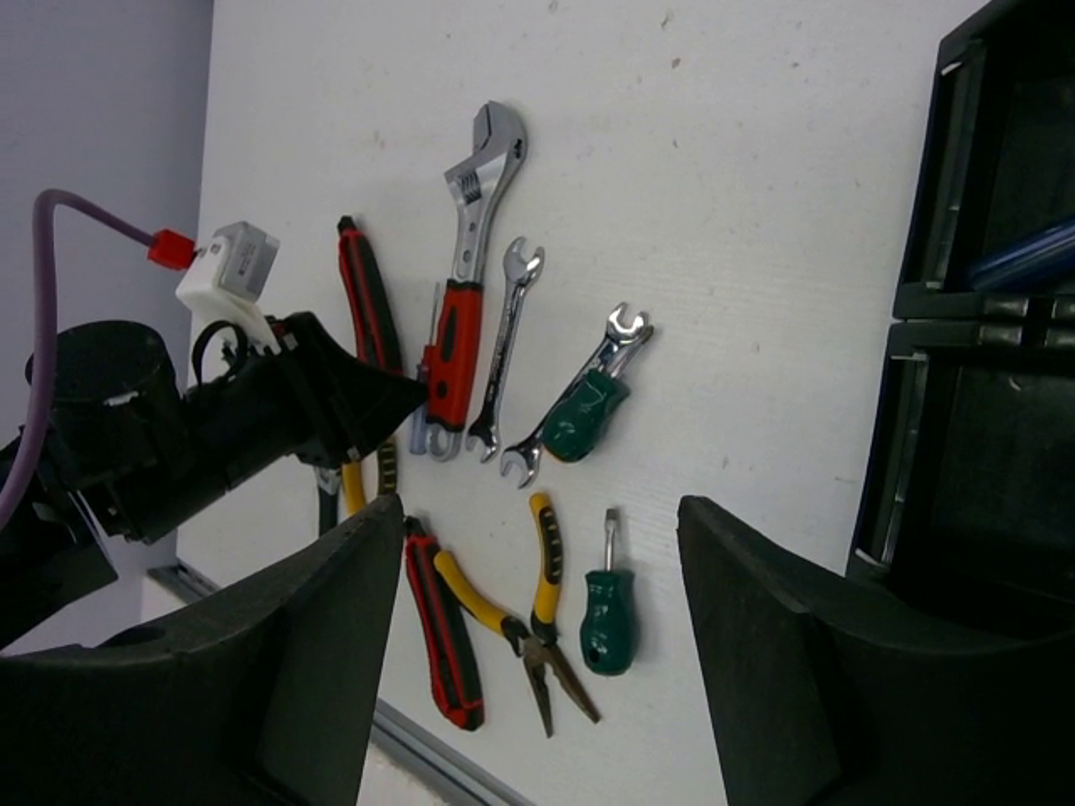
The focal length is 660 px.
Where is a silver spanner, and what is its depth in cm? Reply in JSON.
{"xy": [521, 272], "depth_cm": 44.6}
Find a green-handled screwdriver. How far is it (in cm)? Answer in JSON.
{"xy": [610, 630], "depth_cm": 38.1}
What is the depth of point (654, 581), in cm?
39.3
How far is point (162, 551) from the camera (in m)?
0.802
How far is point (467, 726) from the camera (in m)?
0.471
